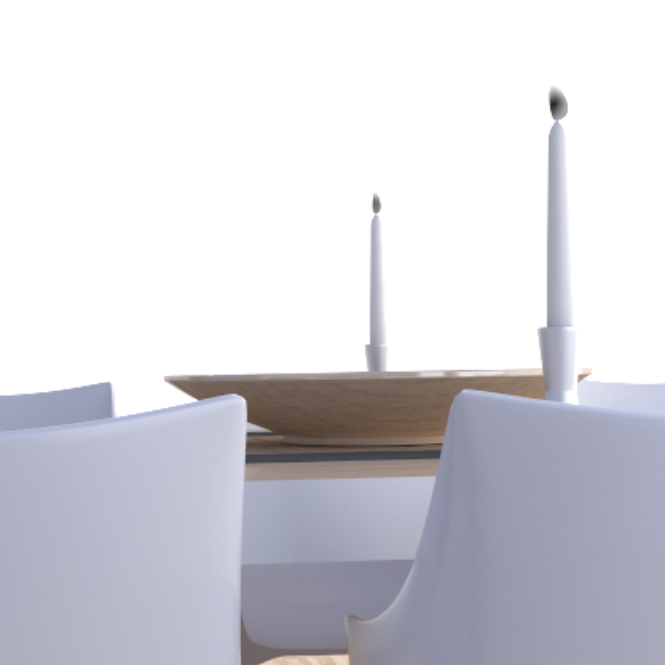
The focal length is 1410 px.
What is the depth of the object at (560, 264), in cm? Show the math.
Edge pixels: (550, 88), (562, 402)
Actual span ≈ 28.7 cm
Span in the image = √((562 − 550)² + (402 − 88)²) = 314 px
Distance = focal length × actual span / span in the image = 1410 × 28.7 / 314 = 128.9 cm
